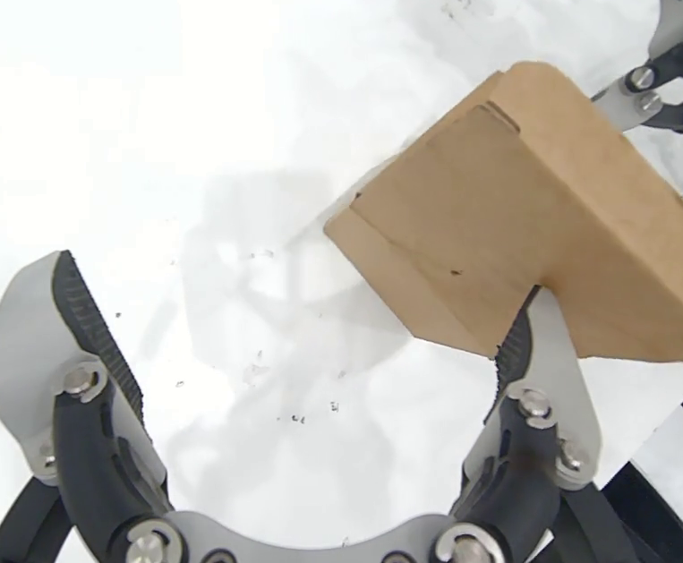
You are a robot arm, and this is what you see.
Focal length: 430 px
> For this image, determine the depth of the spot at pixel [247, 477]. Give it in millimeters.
226 mm
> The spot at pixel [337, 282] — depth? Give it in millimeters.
237 mm
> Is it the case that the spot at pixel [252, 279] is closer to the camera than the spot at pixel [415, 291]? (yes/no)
no
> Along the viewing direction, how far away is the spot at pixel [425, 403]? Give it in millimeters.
246 mm
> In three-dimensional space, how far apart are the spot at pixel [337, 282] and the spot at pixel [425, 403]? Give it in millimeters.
84 mm
